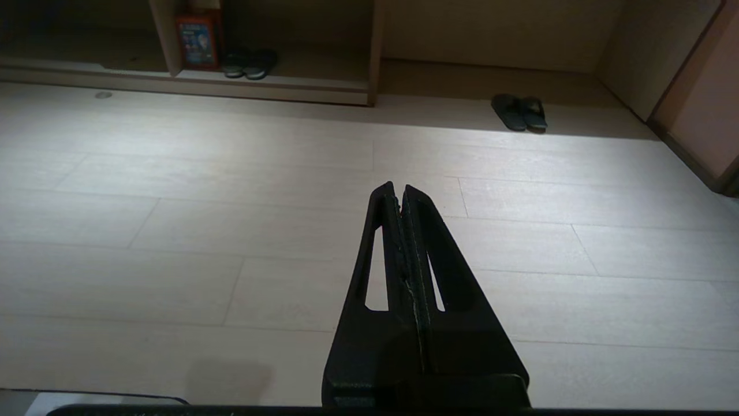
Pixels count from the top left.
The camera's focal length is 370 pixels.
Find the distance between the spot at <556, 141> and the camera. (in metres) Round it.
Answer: 1.45 metres
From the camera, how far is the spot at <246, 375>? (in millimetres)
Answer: 719 millimetres
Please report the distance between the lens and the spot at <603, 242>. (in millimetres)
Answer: 1059 millimetres
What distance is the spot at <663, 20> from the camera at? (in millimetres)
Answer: 1524 millimetres
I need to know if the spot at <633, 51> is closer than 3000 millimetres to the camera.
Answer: Yes
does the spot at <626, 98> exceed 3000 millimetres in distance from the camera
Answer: No
